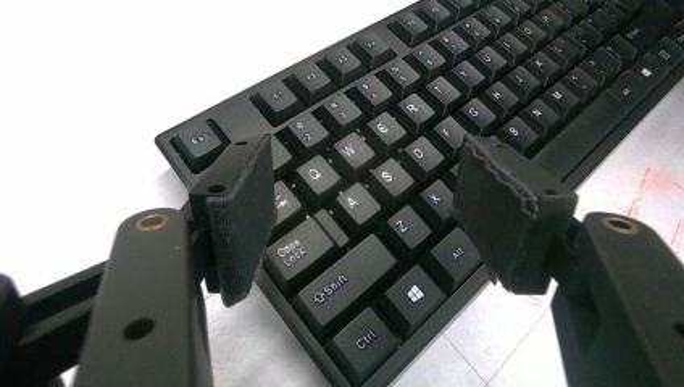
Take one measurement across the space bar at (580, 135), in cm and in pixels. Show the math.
Actual span ≈ 1.7 cm
Endpoints: (568, 123), (593, 148)
Span in the image = √((593 - 568)² + (148 - 123)²) = 35 px
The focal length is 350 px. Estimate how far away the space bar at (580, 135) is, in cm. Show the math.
Distance from the camera = focal length · actual span / span in the image = 350 · 1.7 / 35 = 17.0 cm
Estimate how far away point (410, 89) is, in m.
0.166
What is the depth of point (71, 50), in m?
0.173
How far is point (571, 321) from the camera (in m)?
0.065
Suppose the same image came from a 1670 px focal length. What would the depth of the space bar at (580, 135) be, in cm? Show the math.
Distance from the camera = focal length · actual span / span in the image = 1670 · 1.7 / 35 = 81.1 cm
